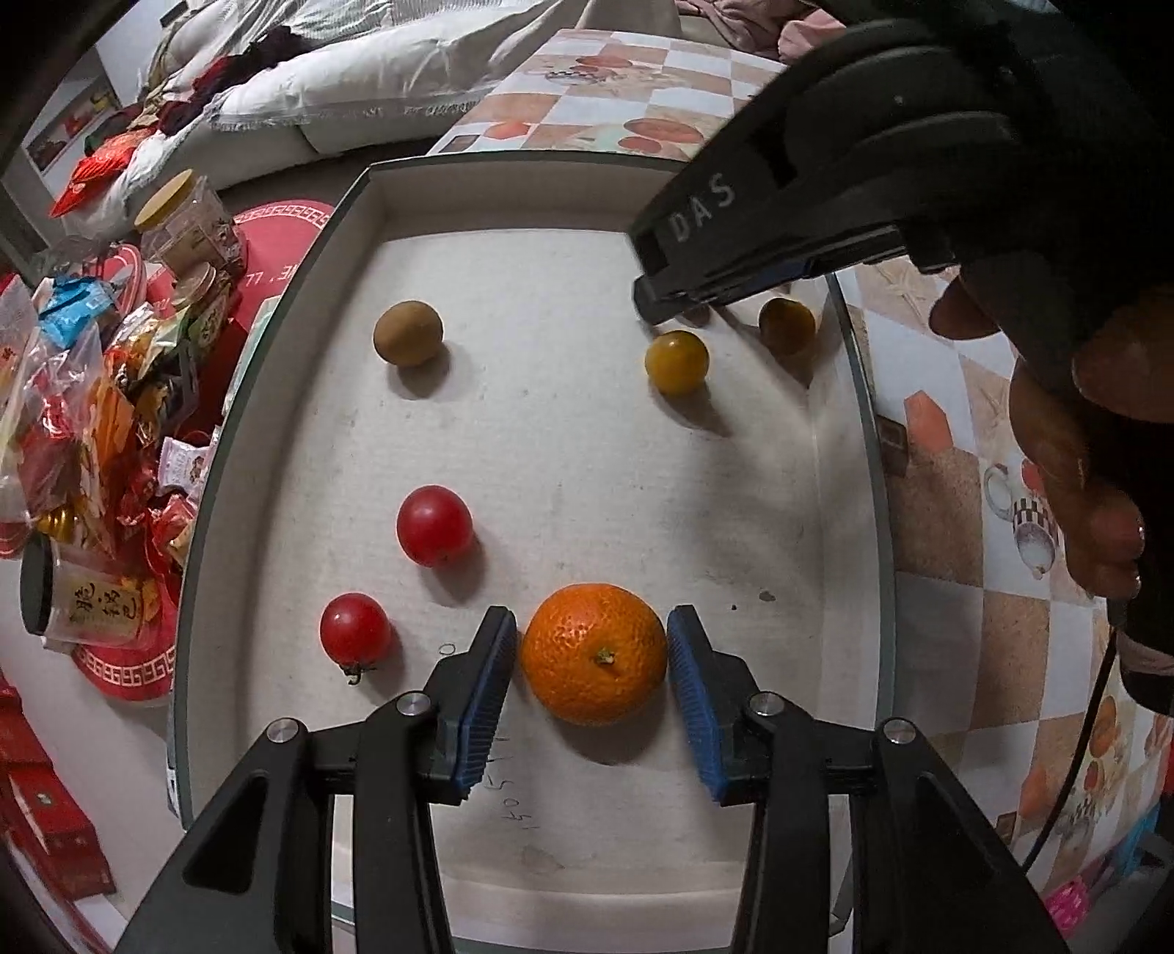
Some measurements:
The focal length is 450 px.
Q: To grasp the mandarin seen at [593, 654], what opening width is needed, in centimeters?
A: about 3.4 centimeters
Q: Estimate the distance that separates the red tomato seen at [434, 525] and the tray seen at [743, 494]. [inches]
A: about 3.8 inches
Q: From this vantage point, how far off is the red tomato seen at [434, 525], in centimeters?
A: about 11.7 centimeters
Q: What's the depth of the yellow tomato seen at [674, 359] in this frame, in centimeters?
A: about 14.0 centimeters
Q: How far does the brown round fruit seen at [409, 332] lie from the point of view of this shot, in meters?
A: about 0.139 meters
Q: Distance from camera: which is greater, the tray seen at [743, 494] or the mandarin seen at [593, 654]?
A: the tray
